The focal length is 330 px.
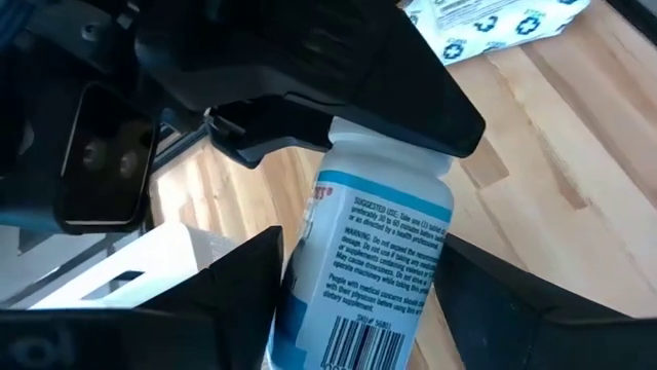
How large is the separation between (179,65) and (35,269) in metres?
2.945

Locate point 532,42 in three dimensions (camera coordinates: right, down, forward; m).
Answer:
(0.243, -0.175, 0.397)

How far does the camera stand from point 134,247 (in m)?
0.303

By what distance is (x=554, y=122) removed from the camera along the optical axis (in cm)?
36.7

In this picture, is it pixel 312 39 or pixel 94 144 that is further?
pixel 94 144

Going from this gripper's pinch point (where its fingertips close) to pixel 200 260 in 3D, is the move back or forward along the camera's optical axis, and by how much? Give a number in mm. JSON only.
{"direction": "forward", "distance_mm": 149}

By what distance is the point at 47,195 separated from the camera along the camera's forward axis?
90 millimetres

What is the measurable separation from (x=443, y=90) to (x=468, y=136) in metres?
0.013

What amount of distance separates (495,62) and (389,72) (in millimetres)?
401

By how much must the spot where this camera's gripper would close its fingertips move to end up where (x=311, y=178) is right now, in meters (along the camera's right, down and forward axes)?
(-0.038, -0.033, 0.374)

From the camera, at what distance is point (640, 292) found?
304 millimetres

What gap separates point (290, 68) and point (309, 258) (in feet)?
0.150

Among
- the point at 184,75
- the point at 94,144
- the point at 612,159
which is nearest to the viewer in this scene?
the point at 184,75

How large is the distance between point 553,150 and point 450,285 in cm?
35.0

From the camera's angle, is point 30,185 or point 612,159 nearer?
point 30,185

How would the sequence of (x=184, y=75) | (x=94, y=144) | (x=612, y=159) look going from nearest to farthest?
(x=184, y=75), (x=94, y=144), (x=612, y=159)

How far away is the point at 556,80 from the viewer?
376 millimetres

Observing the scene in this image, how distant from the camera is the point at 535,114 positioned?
0.378 m

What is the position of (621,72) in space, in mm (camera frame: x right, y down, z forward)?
(310, -123, 351)

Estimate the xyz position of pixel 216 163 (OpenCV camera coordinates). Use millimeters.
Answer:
(-197, -41, 570)

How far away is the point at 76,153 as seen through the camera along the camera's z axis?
9.7 cm

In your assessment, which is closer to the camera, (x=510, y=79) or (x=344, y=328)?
(x=344, y=328)

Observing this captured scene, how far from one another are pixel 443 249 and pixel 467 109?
38 millimetres

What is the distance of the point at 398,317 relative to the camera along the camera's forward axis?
82 mm

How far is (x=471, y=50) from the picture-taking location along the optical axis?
40.2 centimetres

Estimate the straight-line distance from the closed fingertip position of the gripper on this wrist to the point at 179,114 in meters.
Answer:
0.084

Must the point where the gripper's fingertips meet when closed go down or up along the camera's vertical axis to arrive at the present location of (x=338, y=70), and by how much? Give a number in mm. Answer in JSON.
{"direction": "up", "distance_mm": 47}
